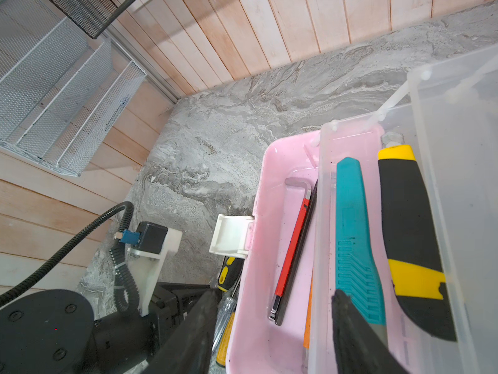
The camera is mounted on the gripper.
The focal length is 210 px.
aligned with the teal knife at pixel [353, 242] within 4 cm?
no
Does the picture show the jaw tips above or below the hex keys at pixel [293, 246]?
The jaw tips appear below the hex keys at pixel [293, 246] in the picture.
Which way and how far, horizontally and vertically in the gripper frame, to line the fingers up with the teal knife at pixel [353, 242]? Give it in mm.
Go 73 mm to the right and 34 mm down.
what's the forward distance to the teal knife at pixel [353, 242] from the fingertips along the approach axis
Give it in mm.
Looks like 75 mm.
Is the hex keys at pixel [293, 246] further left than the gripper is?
no
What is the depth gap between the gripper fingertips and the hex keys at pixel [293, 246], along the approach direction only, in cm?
15.6 cm in the pointing direction.
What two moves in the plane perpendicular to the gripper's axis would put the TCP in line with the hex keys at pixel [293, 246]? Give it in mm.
The in-plane displacement from the gripper axis to the hex keys at pixel [293, 246] amounts to 34 mm to the right and 113 mm down.
